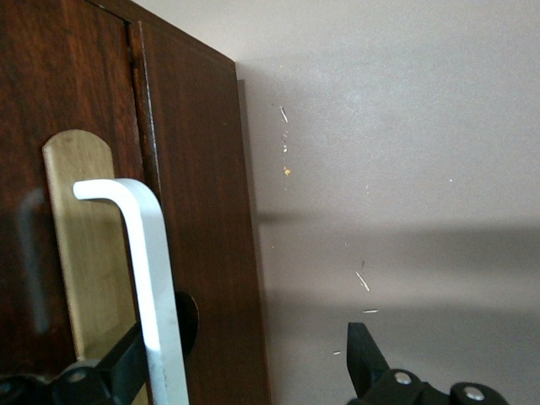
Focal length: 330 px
| lens-to-white handle at x=153, y=279 distance | 12 cm |
| line length pixel x=283, y=235 to the white handle at x=153, y=279 | 16 cm |
| depth at the drawer at x=25, y=126 | 11 cm |
| pixel x=402, y=39 z distance from camera | 22 cm |
